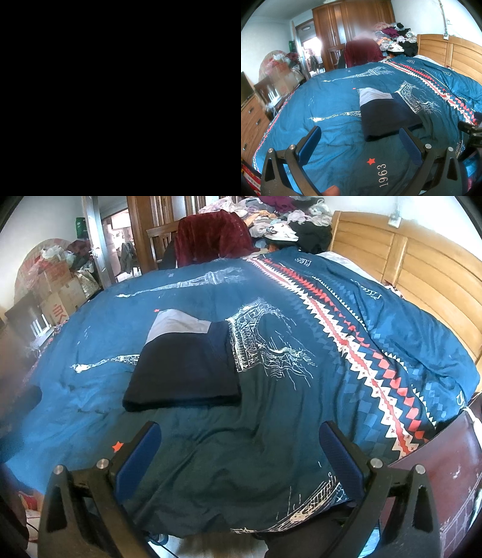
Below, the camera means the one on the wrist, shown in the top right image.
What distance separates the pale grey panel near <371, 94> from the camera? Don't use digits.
fifty-seven centimetres
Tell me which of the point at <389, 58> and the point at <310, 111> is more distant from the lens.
the point at <389, 58>
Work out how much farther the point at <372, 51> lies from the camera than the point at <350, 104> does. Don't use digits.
eighty-six centimetres
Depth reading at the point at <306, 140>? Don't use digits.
eight centimetres
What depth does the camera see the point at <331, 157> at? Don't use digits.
thirty centimetres
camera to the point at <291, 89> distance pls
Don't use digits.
one hundred thirty-six centimetres
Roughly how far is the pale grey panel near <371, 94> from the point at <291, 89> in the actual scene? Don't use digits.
one hundred fifty-nine centimetres
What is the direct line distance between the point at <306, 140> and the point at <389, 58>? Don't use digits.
one hundred seventy centimetres
